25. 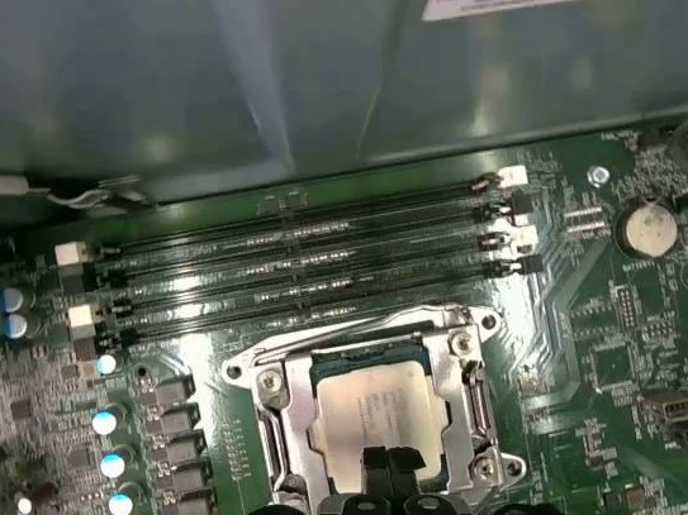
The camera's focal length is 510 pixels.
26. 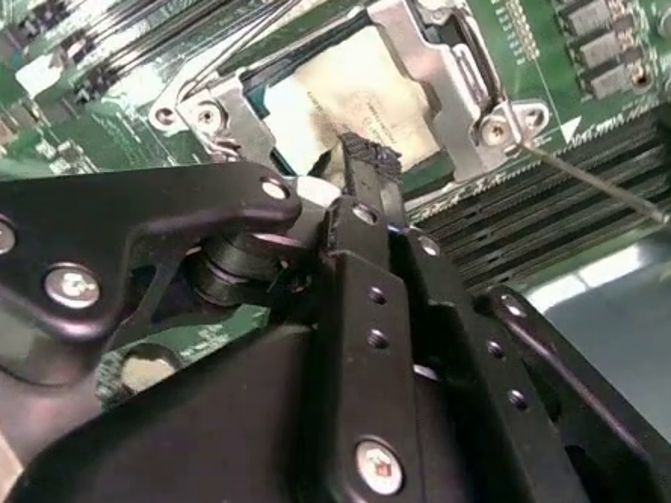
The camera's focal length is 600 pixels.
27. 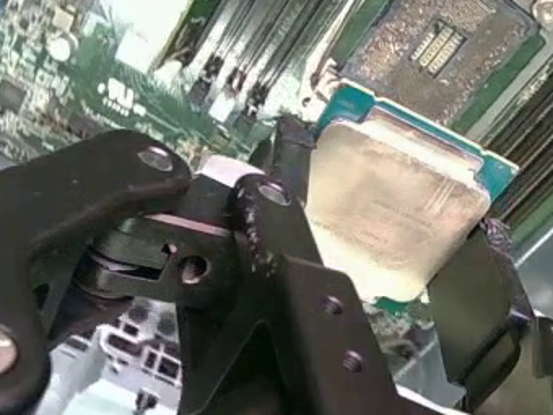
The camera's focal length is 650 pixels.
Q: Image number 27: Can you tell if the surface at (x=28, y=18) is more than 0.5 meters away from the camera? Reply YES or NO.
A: NO
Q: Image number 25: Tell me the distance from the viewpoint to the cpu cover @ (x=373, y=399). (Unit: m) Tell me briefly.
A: Roughly 0.173 meters from the viewpoint.
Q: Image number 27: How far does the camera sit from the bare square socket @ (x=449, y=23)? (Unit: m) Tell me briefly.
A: Roughly 0.237 meters.
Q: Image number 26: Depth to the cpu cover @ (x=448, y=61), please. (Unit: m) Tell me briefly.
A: About 0.151 meters.
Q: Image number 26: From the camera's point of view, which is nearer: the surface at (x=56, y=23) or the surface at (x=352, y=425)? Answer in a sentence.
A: I'd say the surface at (x=352, y=425).
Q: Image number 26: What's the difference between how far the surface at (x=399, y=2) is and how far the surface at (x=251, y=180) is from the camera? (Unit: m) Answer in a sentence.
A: It's 0.030 meters deeper.
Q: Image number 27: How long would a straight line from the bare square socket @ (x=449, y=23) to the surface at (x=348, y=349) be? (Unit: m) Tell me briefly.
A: Around 0.188 meters.
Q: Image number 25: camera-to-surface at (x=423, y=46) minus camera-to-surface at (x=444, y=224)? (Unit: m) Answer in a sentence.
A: My estimate is -0.090 meters.
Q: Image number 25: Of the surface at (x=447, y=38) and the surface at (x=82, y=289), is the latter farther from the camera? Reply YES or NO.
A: YES
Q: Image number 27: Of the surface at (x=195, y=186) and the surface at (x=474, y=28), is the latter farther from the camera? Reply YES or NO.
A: YES
